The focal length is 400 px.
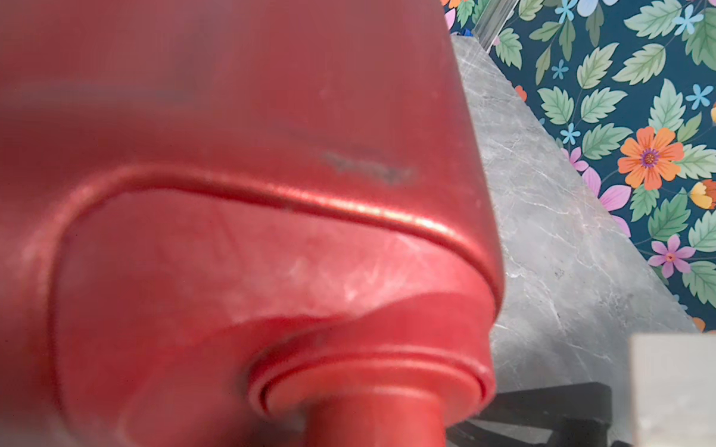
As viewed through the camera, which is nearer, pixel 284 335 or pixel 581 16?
pixel 284 335

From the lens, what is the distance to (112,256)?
0.186 ft

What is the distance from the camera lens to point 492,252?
0.065 metres

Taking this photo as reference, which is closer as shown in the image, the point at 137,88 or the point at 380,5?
the point at 137,88

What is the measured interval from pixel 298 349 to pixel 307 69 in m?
0.044

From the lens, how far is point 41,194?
0.054m

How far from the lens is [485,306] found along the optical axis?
6.5 cm

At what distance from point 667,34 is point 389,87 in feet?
2.235

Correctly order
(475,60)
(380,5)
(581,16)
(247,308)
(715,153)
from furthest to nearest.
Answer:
(475,60), (581,16), (715,153), (380,5), (247,308)

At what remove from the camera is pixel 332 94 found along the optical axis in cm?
7.0

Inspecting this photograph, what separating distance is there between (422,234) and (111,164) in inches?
1.69

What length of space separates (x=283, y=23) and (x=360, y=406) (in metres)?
0.064

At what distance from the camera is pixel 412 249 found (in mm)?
60

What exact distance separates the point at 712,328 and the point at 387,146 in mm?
722

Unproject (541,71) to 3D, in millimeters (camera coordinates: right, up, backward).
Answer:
(324, 245, -715)

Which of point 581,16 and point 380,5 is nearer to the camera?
point 380,5

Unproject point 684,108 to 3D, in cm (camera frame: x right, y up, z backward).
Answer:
(45.7, 14.9, -55.0)

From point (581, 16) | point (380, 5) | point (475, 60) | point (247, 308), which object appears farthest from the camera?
point (475, 60)

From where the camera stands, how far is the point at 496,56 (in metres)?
0.787

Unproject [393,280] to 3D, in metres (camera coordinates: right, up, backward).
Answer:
(0.005, -0.008, -0.060)

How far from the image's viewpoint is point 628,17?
0.597 metres

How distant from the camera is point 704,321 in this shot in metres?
0.547
